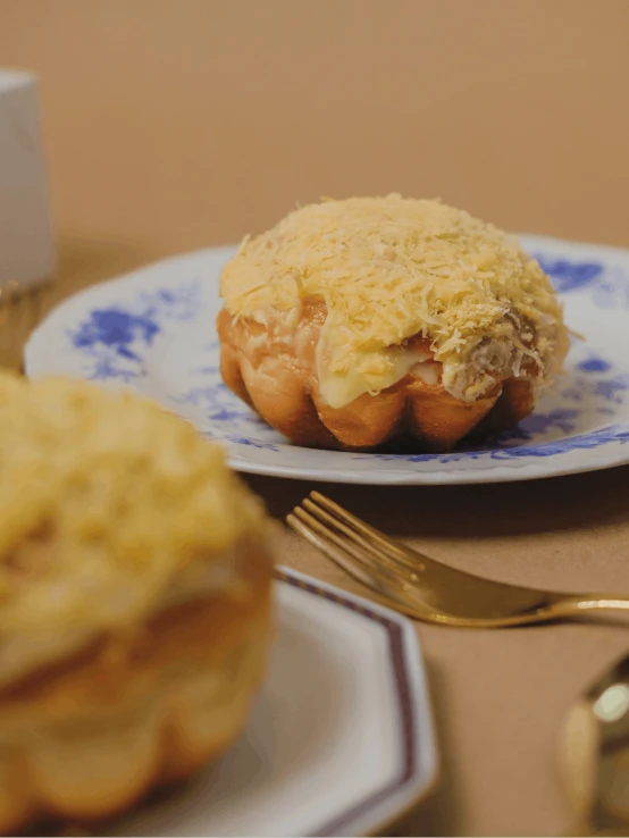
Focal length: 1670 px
**Question:** Quick one: is the golden brown pastry seen at (387, 325) under 5 cm wide? Write 1 for yes and 0 for no.
**Answer:** 0

